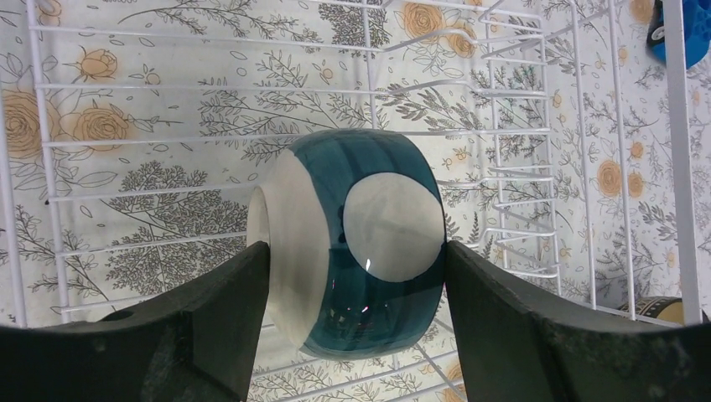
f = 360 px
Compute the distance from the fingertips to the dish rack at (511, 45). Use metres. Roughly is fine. 0.27
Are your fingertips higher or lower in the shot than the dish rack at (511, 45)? lower
